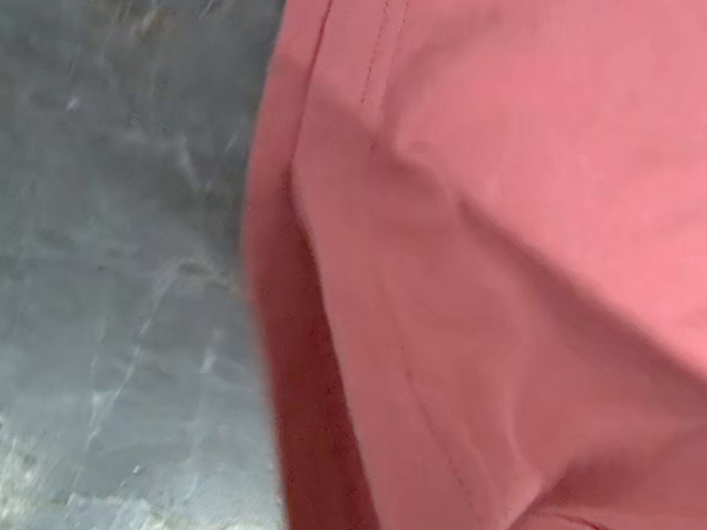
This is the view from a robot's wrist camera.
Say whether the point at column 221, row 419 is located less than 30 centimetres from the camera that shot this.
yep
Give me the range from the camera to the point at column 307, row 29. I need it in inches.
Its depth is about 6.7 inches.
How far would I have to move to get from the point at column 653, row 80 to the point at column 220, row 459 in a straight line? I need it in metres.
Best guess: 0.171 metres.
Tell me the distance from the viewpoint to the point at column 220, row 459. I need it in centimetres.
17.5 centimetres, roughly.
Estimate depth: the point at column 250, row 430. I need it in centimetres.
About 17.7 centimetres.
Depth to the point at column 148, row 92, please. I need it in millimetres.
I'd estimate 166 millimetres.
